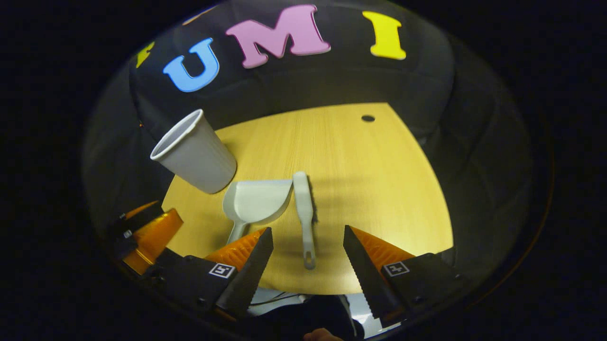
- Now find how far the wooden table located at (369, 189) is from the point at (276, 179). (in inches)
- 10.2in
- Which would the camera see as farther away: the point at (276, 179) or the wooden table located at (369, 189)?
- the point at (276, 179)
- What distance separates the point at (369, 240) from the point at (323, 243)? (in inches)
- 8.3in
